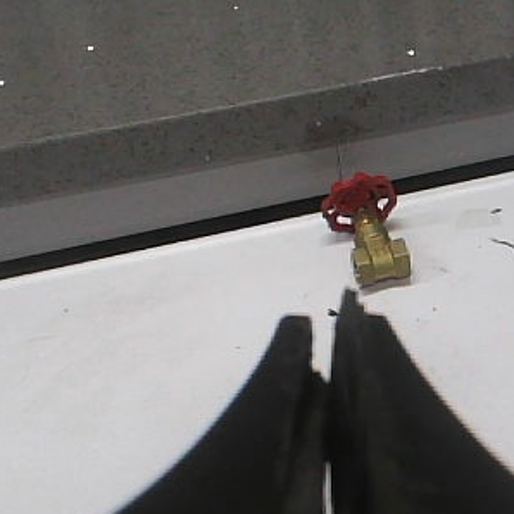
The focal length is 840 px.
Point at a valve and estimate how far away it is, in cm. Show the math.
Position in the image: (361, 202)
Edge pixels: (353, 177), (376, 282)
Size in pixels = √((376 - 353)² + (282 - 177)²) = 107 px
Physical size ≈ 7.2 cm
Depth = focal length · physical size / size in pixels = 840 · 7.2 / 107 = 56.5 cm
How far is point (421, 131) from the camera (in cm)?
60.1
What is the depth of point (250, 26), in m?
0.677
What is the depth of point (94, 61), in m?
0.650
